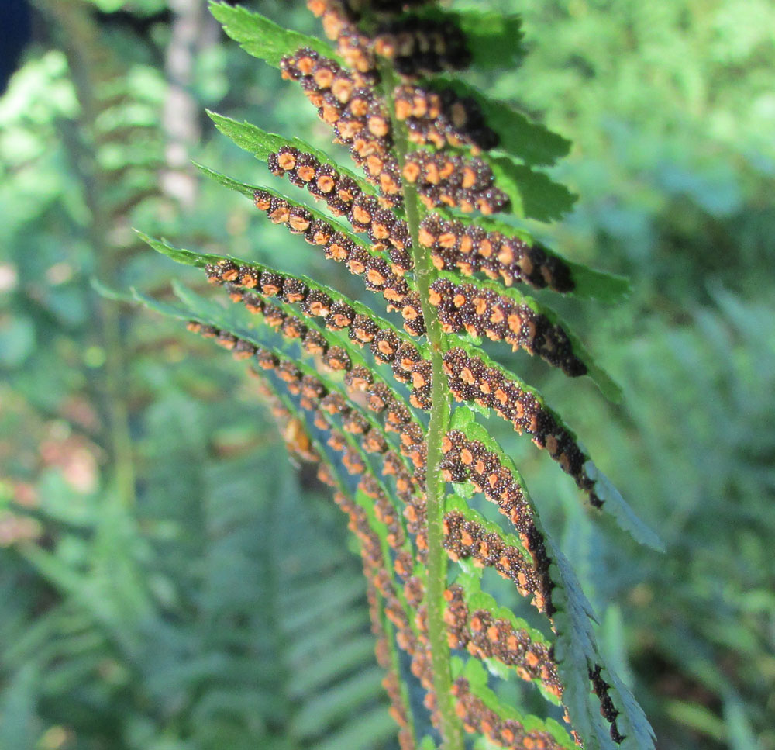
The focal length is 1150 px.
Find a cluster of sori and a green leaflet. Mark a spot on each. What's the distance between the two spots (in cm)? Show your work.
Cluster of sori: at (353, 385), depth ≈ 7.0 cm
Green leaflet: at (376, 530), depth ≈ 7.3 cm
Offset across the image ≈ 0.9 cm
Depth offset = 7.3 - 7.0 = 0.3 cm
Distance = √(offset across the image² + depth offset²) = √(0.9² + 0.3²) = 0.9 cm
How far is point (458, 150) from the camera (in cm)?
5.6
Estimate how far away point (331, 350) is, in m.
0.070
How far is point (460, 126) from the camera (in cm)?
5.4
